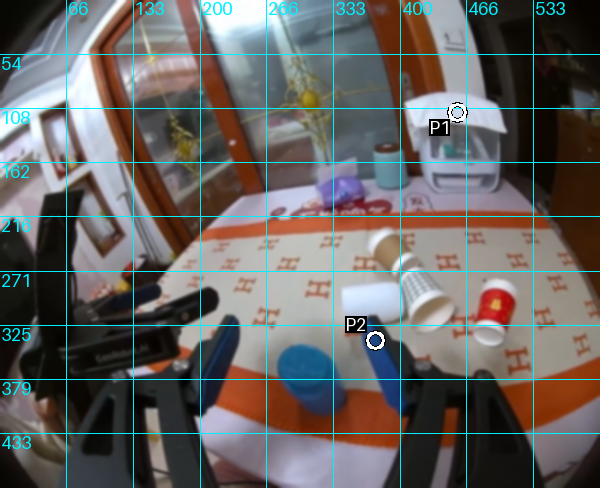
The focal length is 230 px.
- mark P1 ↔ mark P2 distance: 638 mm.
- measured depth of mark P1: 402 mm.
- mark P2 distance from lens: 99 mm.
